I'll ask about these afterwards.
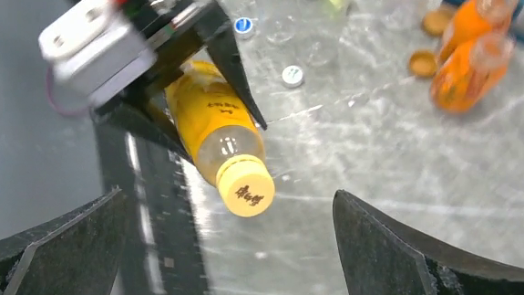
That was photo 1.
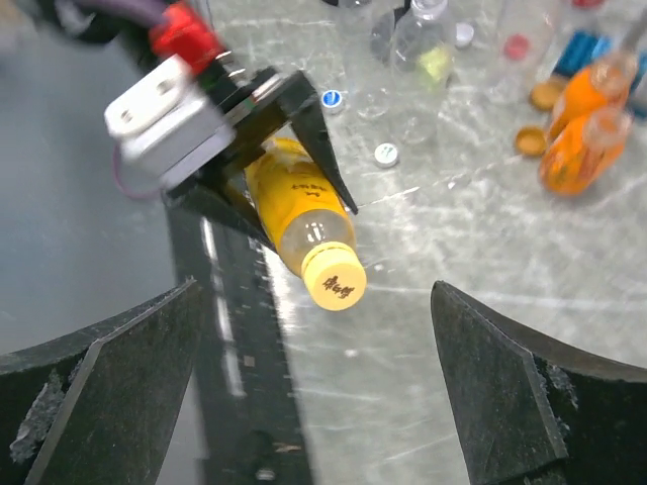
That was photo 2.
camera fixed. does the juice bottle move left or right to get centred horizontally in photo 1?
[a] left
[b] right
a
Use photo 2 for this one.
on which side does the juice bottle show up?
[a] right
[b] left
a
